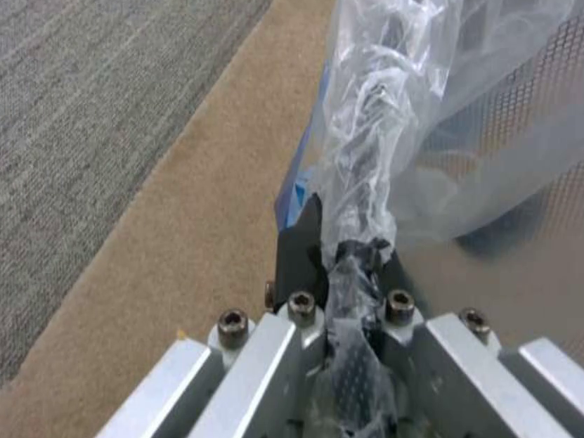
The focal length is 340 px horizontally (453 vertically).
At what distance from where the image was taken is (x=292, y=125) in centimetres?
58.6

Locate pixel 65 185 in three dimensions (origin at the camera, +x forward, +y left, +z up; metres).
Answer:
(0.450, 0.297, 0.033)

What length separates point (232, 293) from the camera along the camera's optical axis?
0.439 meters

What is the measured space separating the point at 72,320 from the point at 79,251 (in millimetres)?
68

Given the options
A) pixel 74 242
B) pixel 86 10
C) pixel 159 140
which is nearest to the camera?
pixel 74 242

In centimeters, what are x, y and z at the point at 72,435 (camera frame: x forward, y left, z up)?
(34.0, 22.1, -16.3)

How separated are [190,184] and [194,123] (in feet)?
0.295

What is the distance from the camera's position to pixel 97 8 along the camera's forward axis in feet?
1.962

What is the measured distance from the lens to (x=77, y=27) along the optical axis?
1.874 ft

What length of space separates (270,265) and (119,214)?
0.206m

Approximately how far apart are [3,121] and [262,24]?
443mm

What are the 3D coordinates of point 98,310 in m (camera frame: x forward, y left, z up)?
(0.393, 0.223, -0.079)

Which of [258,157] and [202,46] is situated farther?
[202,46]

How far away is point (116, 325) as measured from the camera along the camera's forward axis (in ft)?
1.283

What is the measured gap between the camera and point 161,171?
1.602ft

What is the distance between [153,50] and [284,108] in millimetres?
236

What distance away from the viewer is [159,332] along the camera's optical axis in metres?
0.399

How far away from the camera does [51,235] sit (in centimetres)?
41.9

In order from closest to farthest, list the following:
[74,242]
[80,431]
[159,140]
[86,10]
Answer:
[80,431], [74,242], [159,140], [86,10]

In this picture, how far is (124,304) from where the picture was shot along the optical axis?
0.403 m

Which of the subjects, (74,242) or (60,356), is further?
(74,242)

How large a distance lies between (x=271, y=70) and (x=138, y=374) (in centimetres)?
44.1

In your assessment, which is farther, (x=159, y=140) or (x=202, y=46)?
(x=202, y=46)
